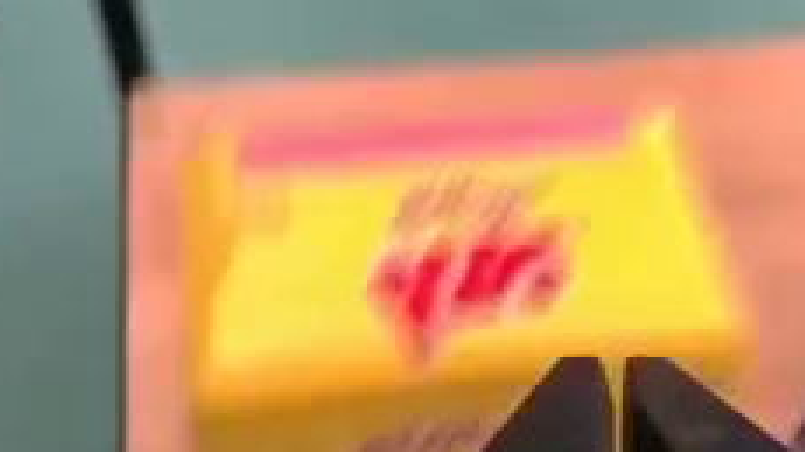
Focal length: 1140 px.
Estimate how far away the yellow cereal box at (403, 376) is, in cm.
14.4
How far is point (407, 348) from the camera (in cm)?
14.0
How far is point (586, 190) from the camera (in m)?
0.154
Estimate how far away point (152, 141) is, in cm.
31.0
